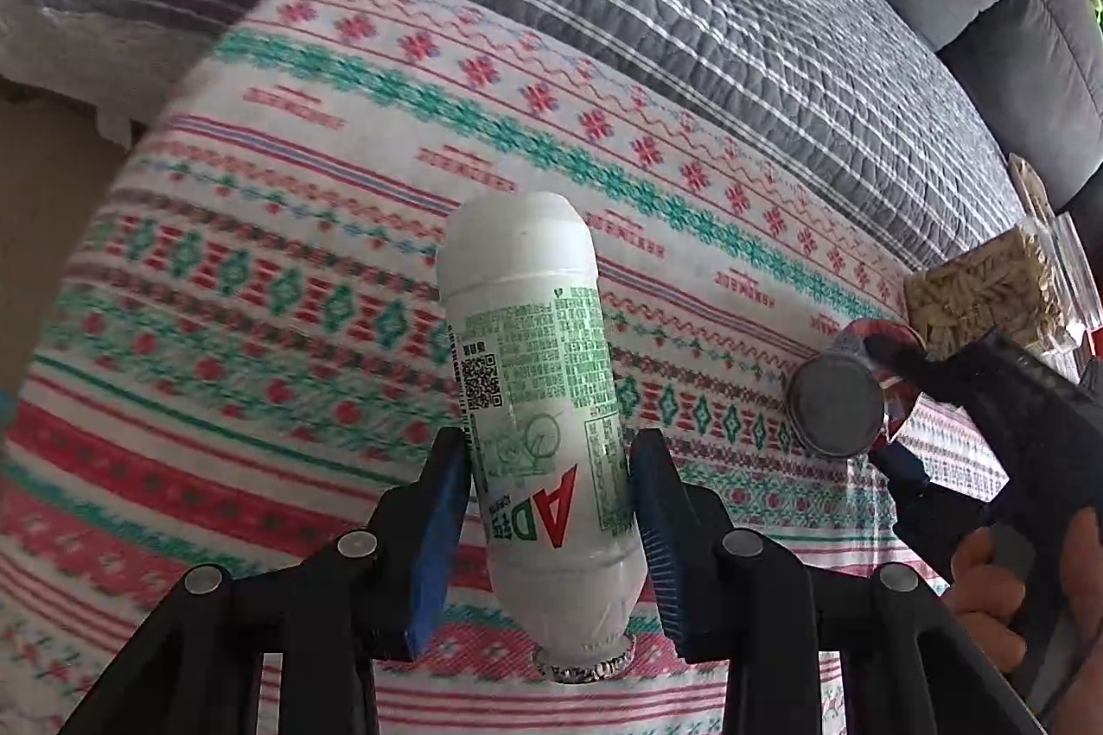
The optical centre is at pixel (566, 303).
Q: Using a camera-centered coordinate system with x right, y down, z forward, where is the white bottle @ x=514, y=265, in inches?
A: -0.3, -0.3, 4.3
